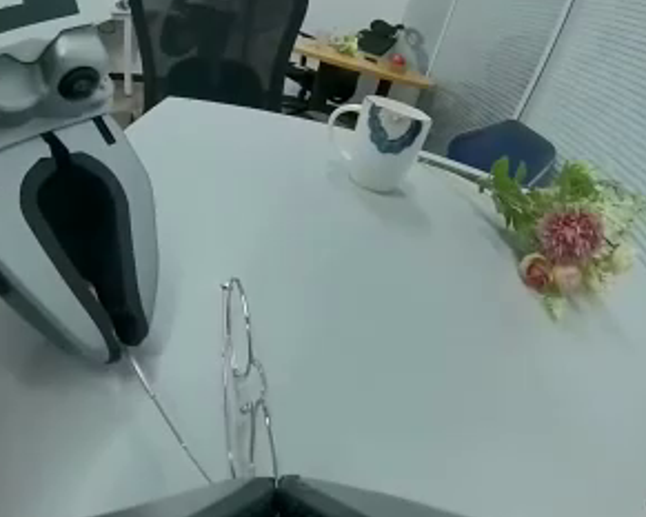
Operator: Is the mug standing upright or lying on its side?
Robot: Standing upright
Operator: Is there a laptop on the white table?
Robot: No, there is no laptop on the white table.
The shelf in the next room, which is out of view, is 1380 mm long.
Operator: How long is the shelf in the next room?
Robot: 1380 mm
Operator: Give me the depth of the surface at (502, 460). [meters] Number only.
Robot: 0.170
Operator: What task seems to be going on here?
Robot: Handling a thin metal wire object
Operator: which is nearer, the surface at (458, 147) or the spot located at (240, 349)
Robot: spot located at (240, 349)
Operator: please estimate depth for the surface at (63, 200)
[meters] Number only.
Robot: 0.141
